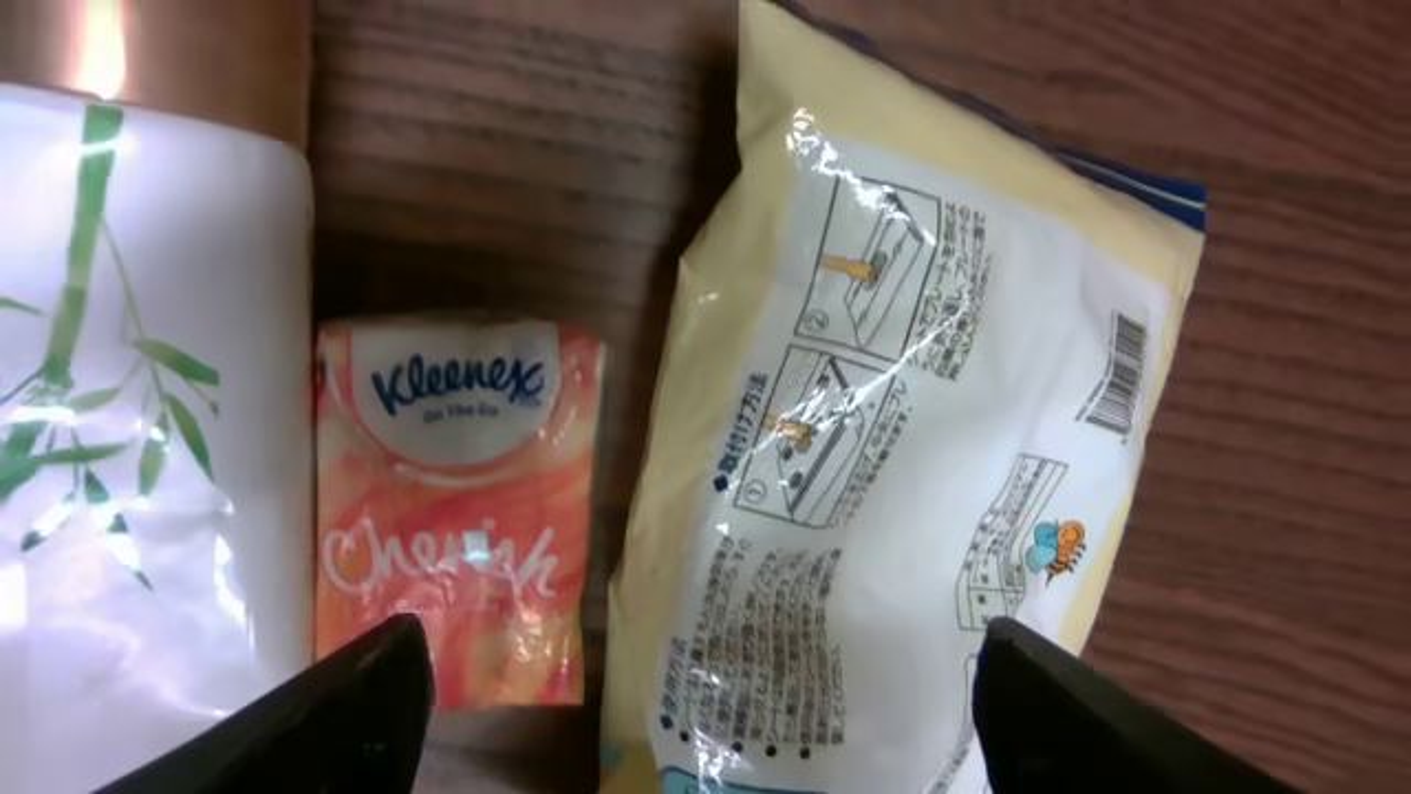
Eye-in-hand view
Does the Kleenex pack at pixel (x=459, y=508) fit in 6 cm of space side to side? Yes
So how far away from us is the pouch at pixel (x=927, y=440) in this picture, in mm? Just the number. 133
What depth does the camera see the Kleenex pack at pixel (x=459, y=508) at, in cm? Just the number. 12.8
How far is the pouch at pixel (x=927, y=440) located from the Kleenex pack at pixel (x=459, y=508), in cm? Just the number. 8.6
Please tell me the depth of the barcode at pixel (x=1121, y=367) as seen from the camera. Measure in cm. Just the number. 15.2
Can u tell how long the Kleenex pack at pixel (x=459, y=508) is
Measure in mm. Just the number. 74
